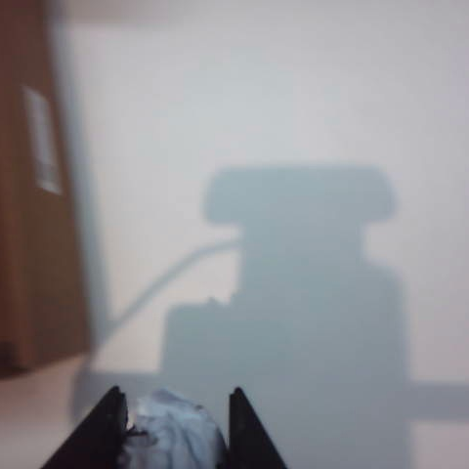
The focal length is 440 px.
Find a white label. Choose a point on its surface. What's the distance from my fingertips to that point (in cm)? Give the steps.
Where the fingertips would meet: at (179, 406), depth ~ 9.6 cm
White label: at (43, 136), depth ~ 18.9 cm
Ahead = object depth - fingertip depth = 18.9 - 9.6 = 9.3 cm
Right of the fingertips ~ -6.6 cm
Down from the fingertips ~ -7.8 cm
Straight-line distance = sqrt(ahead**2 + right**2 + down**2) = sqrt(9.3**2 + (-6.6)**2 + (-7.8)**2) = 13.8 cm
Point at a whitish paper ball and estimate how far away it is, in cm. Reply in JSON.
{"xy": [171, 436], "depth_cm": 8.9}
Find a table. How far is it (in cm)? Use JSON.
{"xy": [313, 294], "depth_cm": 20.3}
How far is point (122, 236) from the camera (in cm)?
21.2
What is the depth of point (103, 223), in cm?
21.4
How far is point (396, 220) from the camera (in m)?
0.204
